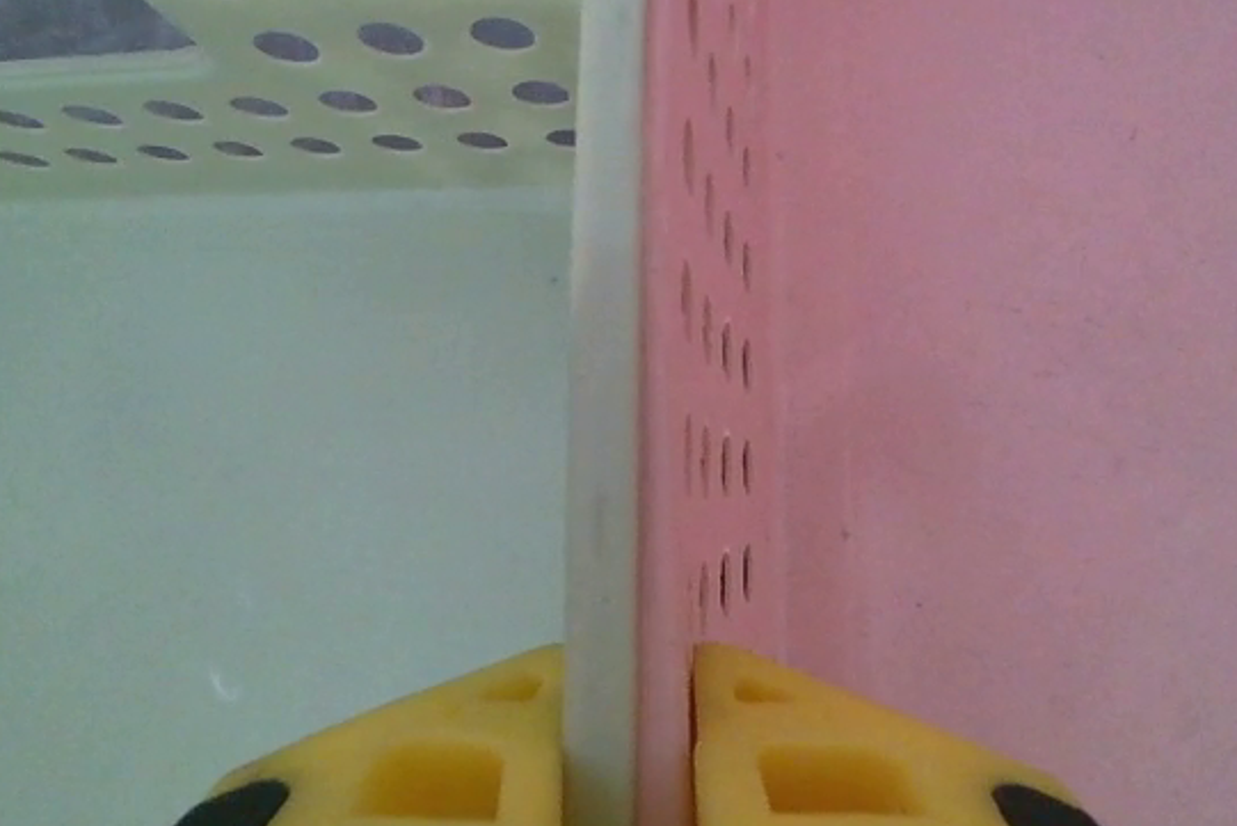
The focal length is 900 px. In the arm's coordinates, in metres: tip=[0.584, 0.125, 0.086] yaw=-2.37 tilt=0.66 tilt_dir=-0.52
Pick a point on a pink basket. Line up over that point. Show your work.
Pink basket: pixel (1041, 266)
Where the gripper would land: (641, 686)
Error right in the picture ≈ 0.055 m
Error up in the picture ≈ 0.057 m
Picture right, in the arm's axes = (cos(yaw), sin(yaw)) = (cos(-2.37), sin(-2.37)) = (-0.717, -0.697)
Picture up, in the arm's axes = (-sin(yaw), cos(yaw)) = (0.697, -0.717)
Move = error right × picture right + error up × picture up = 0.055 × (-0.717, -0.697) + 0.057 × (0.697, -0.717) = (0.000, -0.079) m
Goal = tip + move = (0.584, 0.125) + (0.000, -0.079) = (0.584, 0.046) m
Distance to move = √(0.000² + (-0.079)²) = 0.079 m
Already lined up (within 0.02 m)? 0.079 ≥ 0.02, so no
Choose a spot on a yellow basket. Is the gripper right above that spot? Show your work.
Yellow basket: pixel (243, 383)
Where the gripper would land: (641, 686)
Error right in the picture ≈ -0.090 m
Error up in the picture ≈ 0.042 m
Picture right, in the arm's axes = (cos(yaw), sin(yaw)) = (cos(-2.37), sin(-2.37)) = (-0.717, -0.697)
Picture up, in the arm's axes = (-sin(yaw), cos(yaw)) = (0.697, -0.717)
Move = error right × picture right + error up × picture up = -0.090 × (-0.717, -0.697) + 0.042 × (0.697, -0.717) = (0.094, 0.033) m
Goal = tip + move = (0.584, 0.125) + (0.094, 0.033) = (0.678, 0.158) m
Distance to move = √(0.094² + 0.033²) = 0.100 m
Lined up (within 0.02 m)? 0.100 ≥ 0.02, so no
